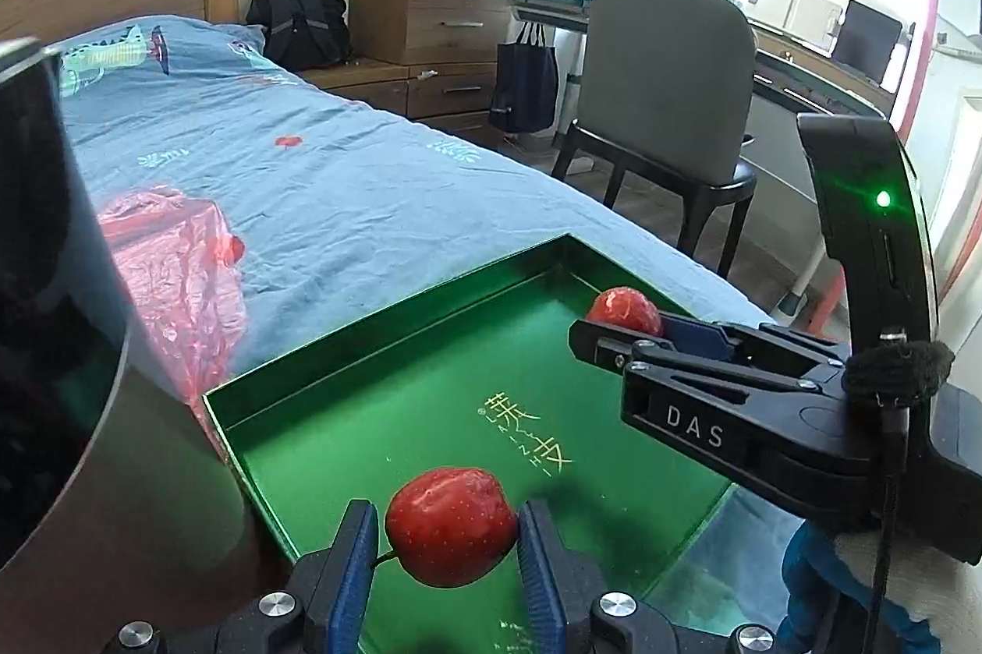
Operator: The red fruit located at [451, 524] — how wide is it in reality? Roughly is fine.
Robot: 3 cm
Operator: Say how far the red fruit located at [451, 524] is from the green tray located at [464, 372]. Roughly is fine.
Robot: 20 cm
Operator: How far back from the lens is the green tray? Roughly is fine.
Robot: 30 cm
